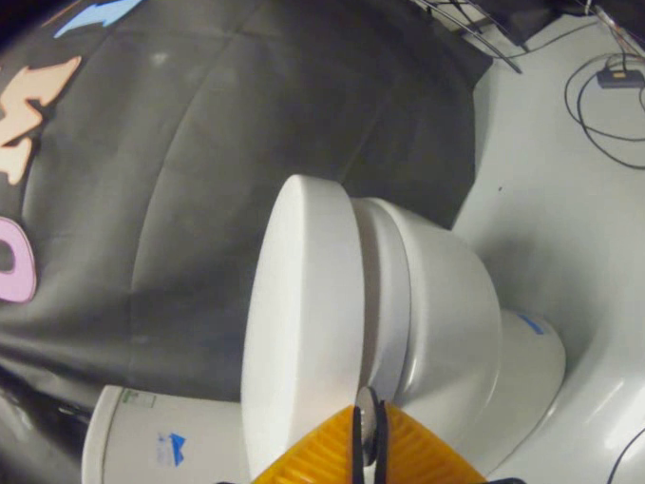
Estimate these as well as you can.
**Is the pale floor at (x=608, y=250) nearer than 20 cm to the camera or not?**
no

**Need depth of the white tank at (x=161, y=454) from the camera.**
30.5 cm

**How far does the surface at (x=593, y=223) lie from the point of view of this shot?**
32.3 cm

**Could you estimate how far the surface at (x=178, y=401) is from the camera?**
43.8 cm

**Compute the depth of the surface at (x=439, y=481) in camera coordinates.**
6.1 cm

